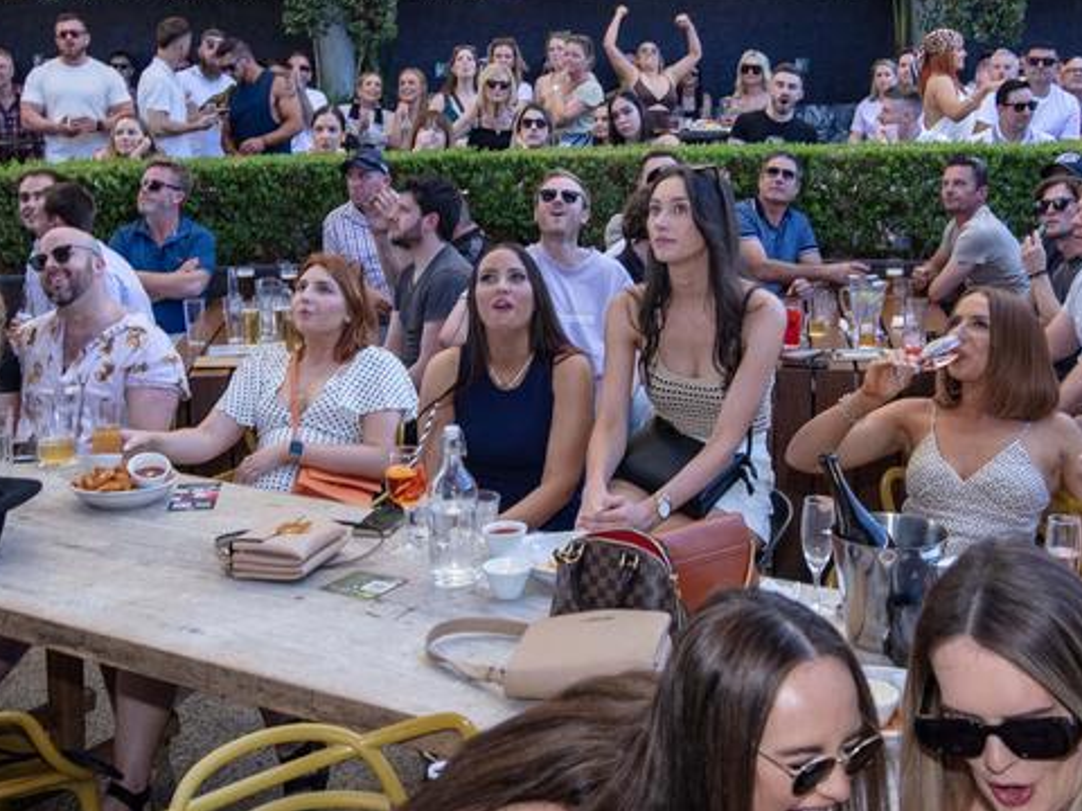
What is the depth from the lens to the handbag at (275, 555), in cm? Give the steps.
Opposite edges: (222, 567), (350, 538)
Actual span across the line of sight ~ 28.8 cm
Span in pixels = sqrt((350 - 222)**2 + (567 - 538)**2) = 131 px
Focal length ~ 1490 px
Distance from the camera = focal length * actual span / span in pixels = 1490 * 28.8 / 131 = 327.6 cm
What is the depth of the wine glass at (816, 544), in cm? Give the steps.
Opposite edges: (818, 494), (818, 584)
Actual span across the line of sight ~ 18.6 cm
Span in pixels = 584 - 494 = 90 px
Distance from the camera = focal length * actual span / span in pixels = 1490 * 18.6 / 90 = 307.9 cm
